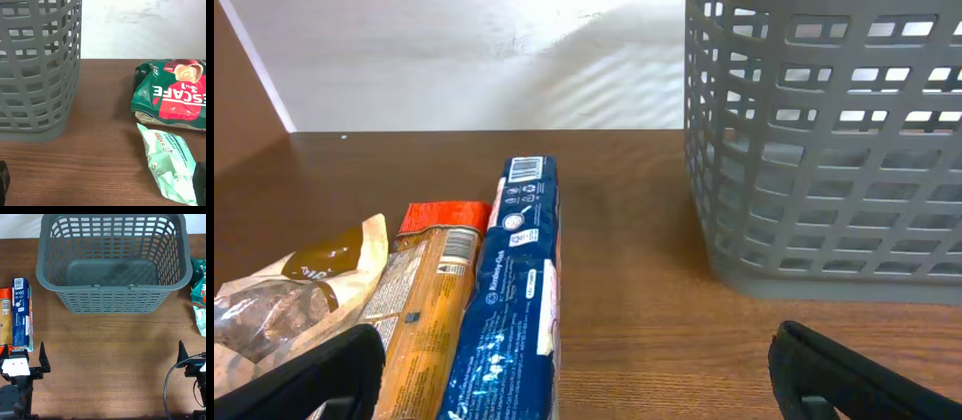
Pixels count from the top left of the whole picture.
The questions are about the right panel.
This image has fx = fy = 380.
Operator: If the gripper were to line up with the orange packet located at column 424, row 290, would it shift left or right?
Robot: left
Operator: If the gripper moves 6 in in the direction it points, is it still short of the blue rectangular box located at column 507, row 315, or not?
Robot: no
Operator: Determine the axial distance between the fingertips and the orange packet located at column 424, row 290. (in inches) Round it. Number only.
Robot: 6
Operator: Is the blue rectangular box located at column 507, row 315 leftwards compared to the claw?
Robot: yes
